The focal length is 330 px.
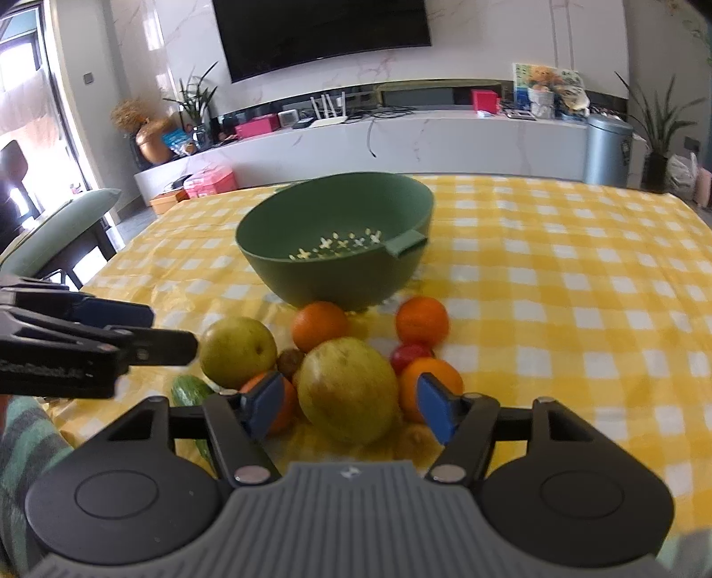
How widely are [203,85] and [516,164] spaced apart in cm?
202.8

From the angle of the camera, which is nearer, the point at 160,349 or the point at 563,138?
the point at 160,349

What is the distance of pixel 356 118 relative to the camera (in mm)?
1602

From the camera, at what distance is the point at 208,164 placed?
6.278 feet

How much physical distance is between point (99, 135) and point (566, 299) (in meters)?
2.983

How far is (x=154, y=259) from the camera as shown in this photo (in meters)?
0.490

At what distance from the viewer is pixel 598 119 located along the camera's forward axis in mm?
1030

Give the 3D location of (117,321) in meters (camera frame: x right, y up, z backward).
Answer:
(-0.150, -0.014, -0.176)

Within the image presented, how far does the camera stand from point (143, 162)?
205.3 cm

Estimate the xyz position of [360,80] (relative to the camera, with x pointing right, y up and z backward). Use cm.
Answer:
(5.3, 124.5, -160.1)

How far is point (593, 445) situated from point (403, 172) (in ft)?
5.834

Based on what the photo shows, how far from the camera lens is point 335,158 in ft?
5.590

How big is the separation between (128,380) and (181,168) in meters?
2.176

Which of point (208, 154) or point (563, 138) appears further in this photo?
point (208, 154)

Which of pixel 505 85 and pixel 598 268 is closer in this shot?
pixel 598 268

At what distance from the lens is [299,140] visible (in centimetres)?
168.0

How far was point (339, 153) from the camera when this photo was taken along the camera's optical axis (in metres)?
1.678
